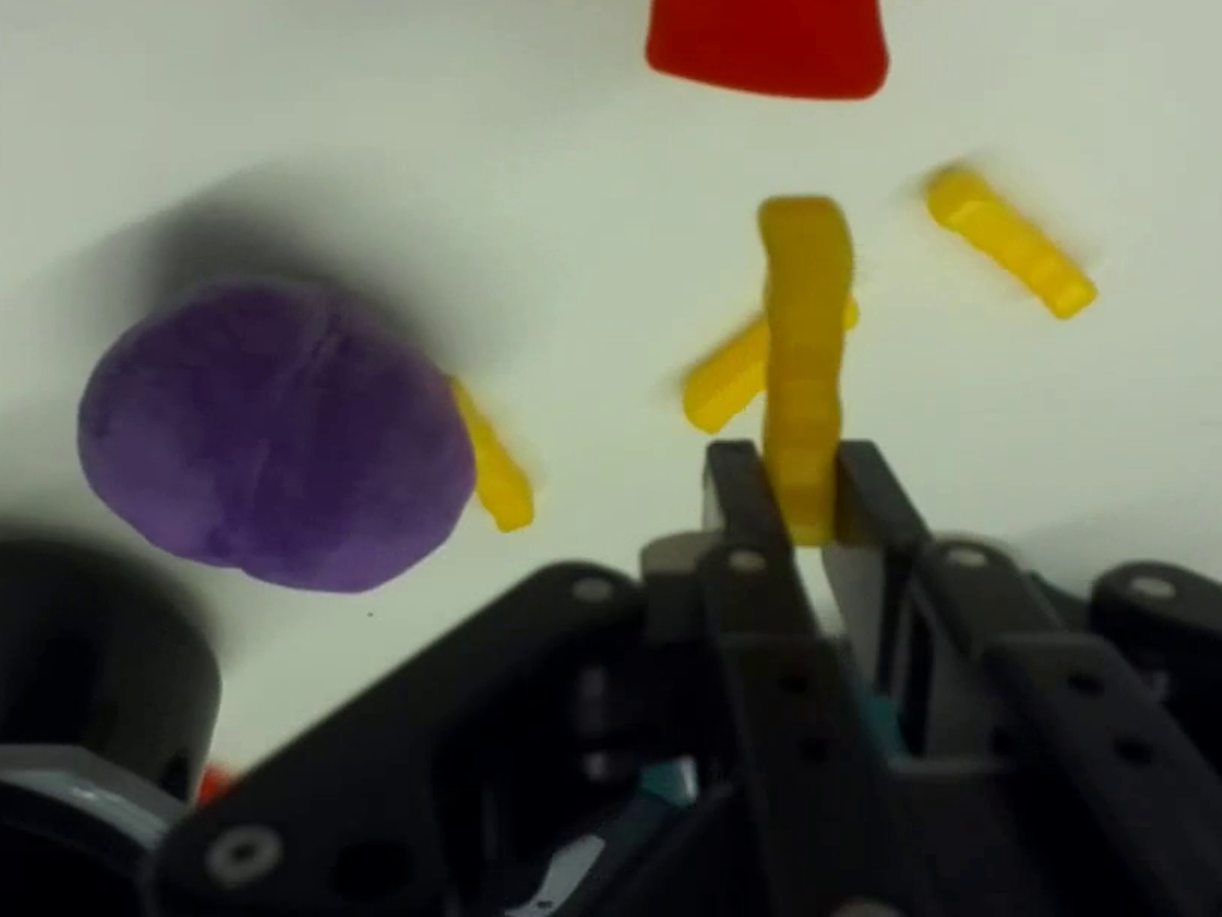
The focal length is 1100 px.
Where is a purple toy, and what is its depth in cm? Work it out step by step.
Position in the image: (273, 442)
Edges: (92, 376), (472, 484)
Size in the image = sqrt((472 - 92)^2 + (484 - 376)^2) = 395 px
Physical size ≈ 8.5 cm
Distance from the camera = focal length * physical size / size in the image = 1100 * 8.5 / 395 = 23.7 cm
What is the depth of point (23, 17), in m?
0.222
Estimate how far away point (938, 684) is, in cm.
12.1
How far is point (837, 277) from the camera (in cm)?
15.7
